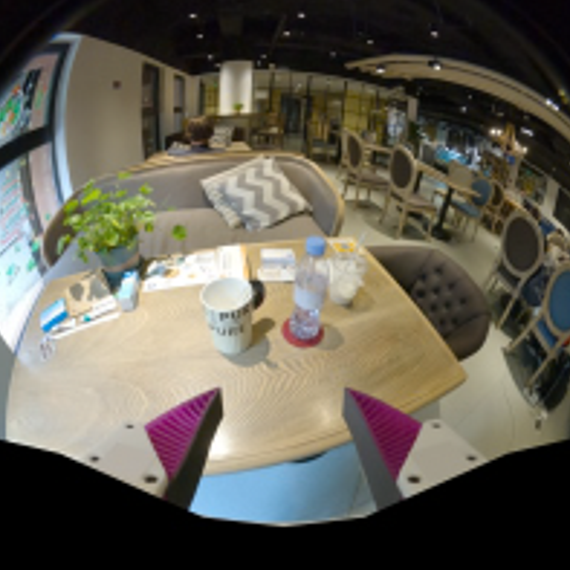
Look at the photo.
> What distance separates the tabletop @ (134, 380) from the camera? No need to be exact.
~402 mm
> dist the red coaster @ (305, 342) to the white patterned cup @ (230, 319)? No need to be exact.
~182 mm
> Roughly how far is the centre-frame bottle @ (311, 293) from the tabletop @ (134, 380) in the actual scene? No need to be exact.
~377 mm
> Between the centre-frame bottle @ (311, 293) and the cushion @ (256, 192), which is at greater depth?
The cushion
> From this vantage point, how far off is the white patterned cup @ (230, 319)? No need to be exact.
~405 mm
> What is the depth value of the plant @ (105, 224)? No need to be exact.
~495 mm
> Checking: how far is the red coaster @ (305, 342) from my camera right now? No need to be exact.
~513 mm
